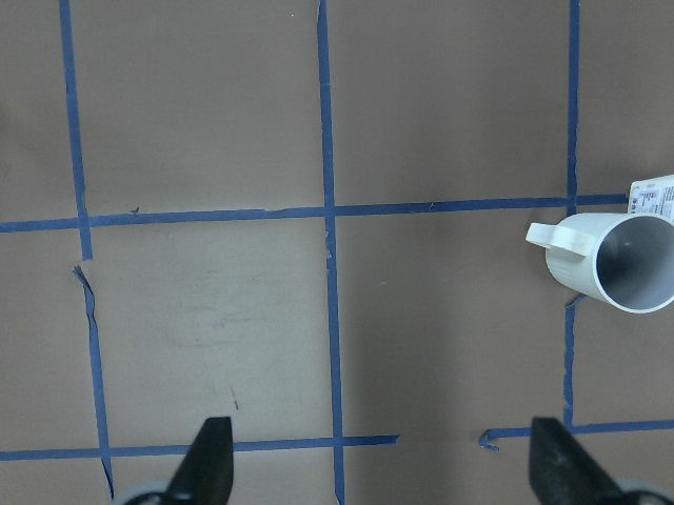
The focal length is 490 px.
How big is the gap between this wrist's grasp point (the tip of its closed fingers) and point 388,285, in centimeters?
33.1

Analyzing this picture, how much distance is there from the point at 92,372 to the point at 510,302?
42.7 cm

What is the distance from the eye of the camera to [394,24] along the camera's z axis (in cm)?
46.1

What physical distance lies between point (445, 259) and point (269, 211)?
181mm

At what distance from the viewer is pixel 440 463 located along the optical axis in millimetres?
510

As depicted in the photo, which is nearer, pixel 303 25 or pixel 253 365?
pixel 303 25

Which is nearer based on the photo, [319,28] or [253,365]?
[319,28]

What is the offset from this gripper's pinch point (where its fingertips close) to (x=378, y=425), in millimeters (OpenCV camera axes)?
(27, 119, 343)

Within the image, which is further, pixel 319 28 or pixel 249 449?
pixel 249 449

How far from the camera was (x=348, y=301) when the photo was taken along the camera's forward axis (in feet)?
1.60

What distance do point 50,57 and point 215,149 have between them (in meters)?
0.17

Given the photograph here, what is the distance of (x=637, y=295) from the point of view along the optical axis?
429 mm

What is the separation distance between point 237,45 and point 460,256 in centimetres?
29.5

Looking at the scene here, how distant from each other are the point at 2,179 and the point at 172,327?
21.5 cm

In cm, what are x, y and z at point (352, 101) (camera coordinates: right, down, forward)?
(1.2, -14.7, 46.8)

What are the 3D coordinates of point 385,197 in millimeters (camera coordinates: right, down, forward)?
(45, -56, 479)

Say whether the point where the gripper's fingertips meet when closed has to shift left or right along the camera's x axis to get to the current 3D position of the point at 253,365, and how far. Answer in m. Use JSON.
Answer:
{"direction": "left", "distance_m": 0.100}

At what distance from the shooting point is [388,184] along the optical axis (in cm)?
47.8

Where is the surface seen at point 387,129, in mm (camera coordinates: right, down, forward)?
(46, -121, 472)

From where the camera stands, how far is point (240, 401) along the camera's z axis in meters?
0.50

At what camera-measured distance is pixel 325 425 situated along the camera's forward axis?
0.50m

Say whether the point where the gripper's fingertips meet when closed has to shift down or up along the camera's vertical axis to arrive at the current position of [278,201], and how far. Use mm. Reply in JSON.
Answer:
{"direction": "up", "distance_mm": 109}

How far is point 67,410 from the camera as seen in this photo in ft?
1.62

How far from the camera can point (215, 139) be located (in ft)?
1.54

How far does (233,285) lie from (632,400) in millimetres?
429
